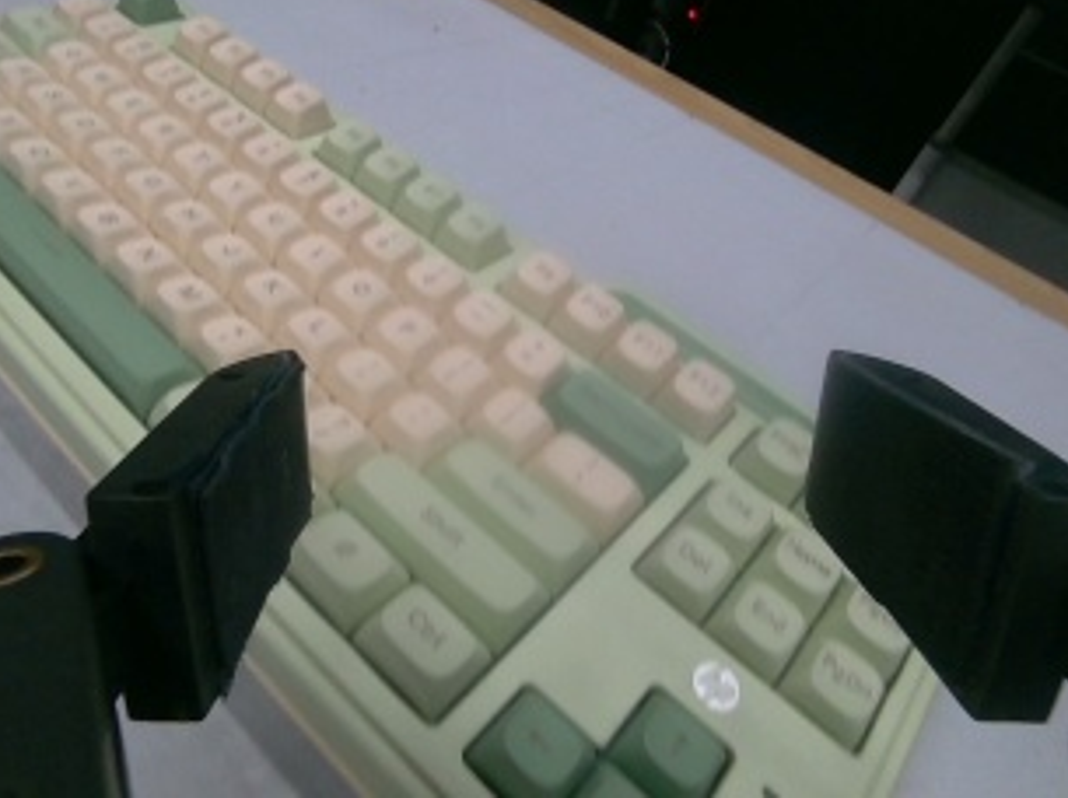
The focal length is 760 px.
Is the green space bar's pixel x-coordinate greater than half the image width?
no

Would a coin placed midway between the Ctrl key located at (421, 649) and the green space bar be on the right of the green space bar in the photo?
yes

